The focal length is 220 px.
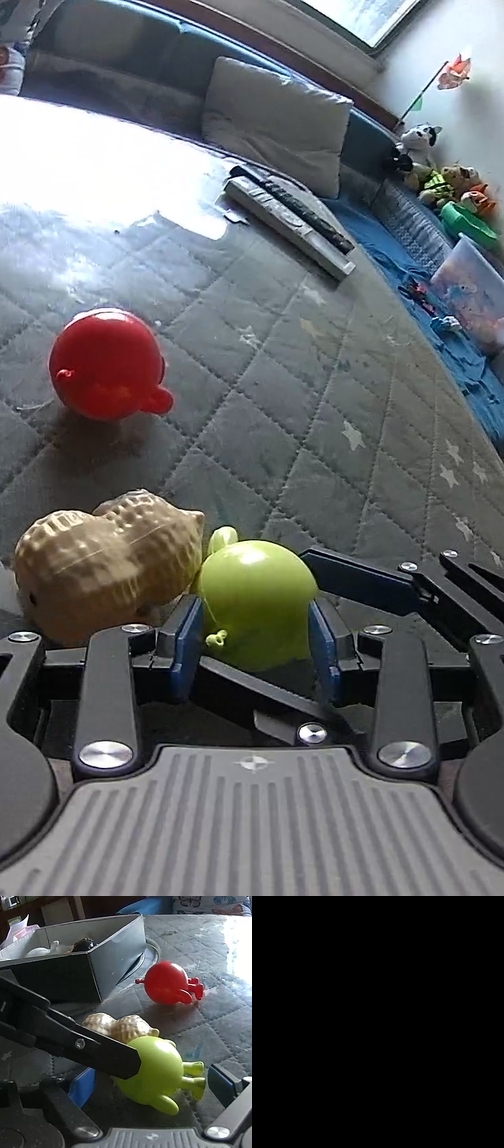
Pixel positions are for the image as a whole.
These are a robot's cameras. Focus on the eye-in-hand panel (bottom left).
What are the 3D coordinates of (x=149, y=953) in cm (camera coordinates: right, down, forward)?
(4.1, -12.1, 38.4)

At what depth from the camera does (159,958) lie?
35.9cm

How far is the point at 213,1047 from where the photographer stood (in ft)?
0.627

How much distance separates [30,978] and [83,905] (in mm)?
2449

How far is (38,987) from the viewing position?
0.312 metres

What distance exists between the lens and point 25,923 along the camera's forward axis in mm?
596

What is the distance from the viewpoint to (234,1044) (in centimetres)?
18.7

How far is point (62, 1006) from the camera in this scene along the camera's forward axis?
305mm

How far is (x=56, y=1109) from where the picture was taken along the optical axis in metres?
0.069

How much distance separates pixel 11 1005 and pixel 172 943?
0.378 m

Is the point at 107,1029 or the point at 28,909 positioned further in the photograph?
the point at 28,909

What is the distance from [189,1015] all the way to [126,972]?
0.481 ft

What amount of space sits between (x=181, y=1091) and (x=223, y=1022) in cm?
9.0

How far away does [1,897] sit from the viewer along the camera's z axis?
10.922 feet

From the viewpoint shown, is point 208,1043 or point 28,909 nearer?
point 208,1043

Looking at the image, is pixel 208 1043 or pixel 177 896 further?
pixel 177 896

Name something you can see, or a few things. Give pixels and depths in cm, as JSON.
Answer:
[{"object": "peanut toy", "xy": [122, 1027], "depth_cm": 18.3}, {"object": "green toy", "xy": [158, 1063], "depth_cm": 12.9}]

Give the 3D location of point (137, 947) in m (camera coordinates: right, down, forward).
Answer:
(0.018, -0.126, 0.363)
